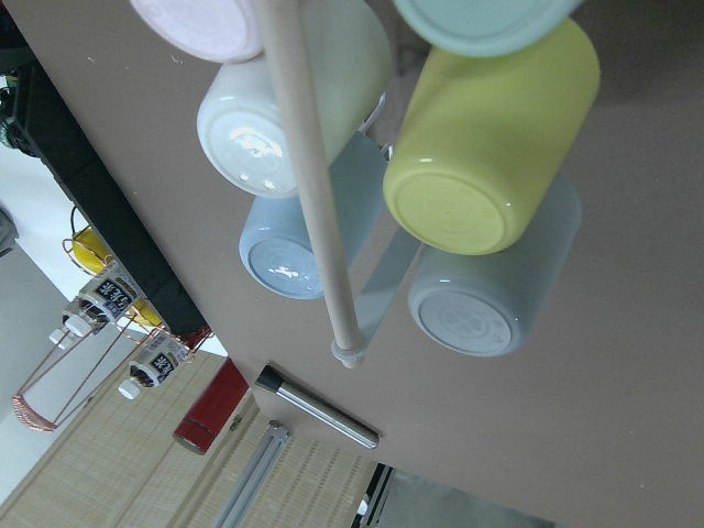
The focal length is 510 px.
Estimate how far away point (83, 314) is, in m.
0.687
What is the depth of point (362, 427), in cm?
77.3
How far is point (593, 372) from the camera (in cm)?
46.4
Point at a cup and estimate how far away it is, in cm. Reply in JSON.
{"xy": [475, 305], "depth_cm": 22.1}
